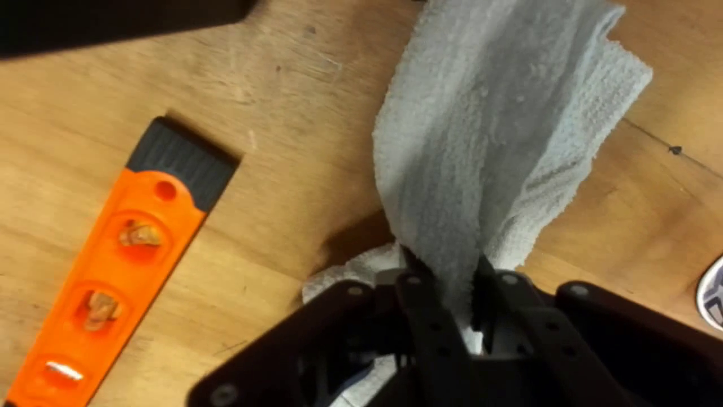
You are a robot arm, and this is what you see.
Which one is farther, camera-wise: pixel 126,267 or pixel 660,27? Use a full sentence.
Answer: Comparing pixel 126,267 with pixel 660,27, the object at greater depth is pixel 126,267.
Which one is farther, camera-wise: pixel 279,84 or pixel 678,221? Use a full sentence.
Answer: Comparing pixel 279,84 with pixel 678,221, the object at greater depth is pixel 678,221.
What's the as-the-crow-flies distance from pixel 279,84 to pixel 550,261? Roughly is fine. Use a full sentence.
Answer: The vector from pixel 279,84 to pixel 550,261 has a length of 17 cm.
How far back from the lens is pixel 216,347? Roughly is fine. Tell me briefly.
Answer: Along the camera's viewing axis, pixel 216,347 is 25 cm out.
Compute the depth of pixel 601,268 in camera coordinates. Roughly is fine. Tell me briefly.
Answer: In camera coordinates, pixel 601,268 has a depth of 23 cm.
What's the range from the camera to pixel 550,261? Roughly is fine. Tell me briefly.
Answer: The picture puts pixel 550,261 at a depth of 23 cm.
